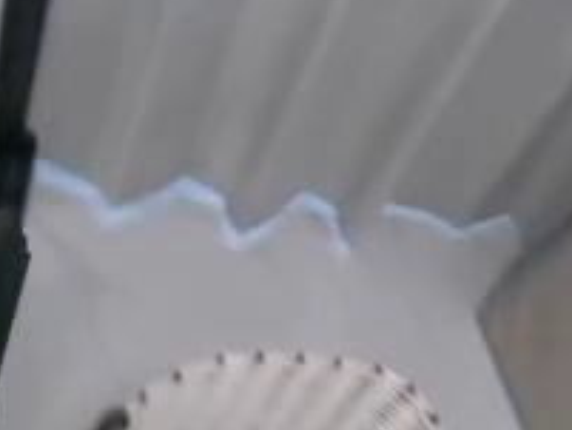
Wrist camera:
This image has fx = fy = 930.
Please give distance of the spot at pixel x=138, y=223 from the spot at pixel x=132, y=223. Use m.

Around 0.010 metres

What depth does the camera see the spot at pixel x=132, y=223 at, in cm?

Around 145.1 centimetres

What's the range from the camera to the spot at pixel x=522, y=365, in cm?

Around 152.2 centimetres

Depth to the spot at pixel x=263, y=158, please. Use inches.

Around 56.1 inches

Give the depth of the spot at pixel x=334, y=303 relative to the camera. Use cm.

Around 151.1 centimetres

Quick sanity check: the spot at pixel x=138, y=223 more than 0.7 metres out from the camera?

Yes

